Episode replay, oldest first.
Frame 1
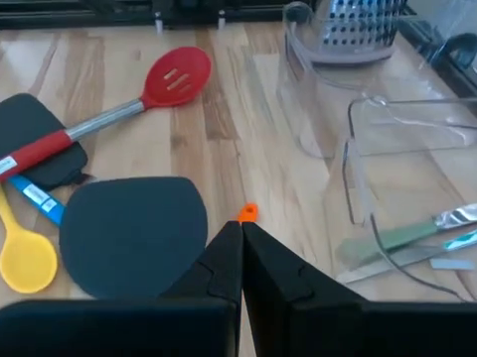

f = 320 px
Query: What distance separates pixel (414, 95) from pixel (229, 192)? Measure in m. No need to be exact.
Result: 0.31m
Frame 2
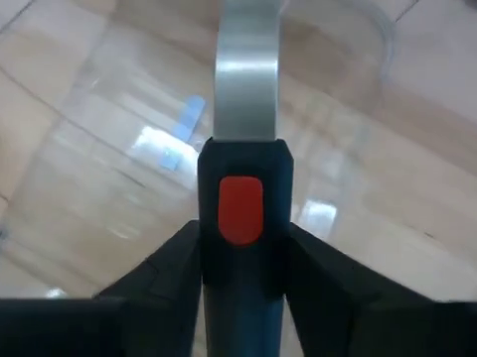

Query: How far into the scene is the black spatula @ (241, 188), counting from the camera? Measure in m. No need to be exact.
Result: 0.08m
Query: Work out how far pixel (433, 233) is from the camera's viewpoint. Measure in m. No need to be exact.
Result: 0.17m
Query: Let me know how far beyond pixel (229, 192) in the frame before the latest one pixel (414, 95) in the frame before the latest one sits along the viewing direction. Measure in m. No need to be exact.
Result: 0.13m
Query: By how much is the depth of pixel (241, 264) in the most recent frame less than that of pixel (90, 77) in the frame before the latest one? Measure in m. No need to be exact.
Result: 0.36m
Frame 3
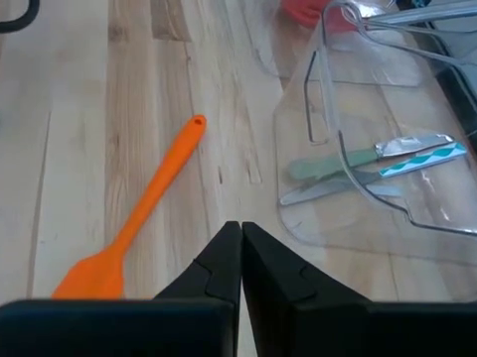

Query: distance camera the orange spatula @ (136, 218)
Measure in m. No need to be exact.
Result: 0.23m
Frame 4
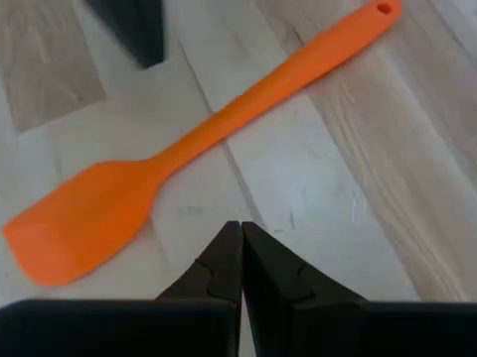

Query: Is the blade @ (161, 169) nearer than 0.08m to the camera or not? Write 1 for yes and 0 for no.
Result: 0
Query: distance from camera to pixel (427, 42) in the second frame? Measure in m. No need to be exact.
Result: 0.18m
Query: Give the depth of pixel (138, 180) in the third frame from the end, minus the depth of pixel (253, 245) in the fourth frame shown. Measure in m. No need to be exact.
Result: 0.07m
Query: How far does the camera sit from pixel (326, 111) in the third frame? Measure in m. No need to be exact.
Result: 0.20m
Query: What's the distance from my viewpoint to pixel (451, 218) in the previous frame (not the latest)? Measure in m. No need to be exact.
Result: 0.33m
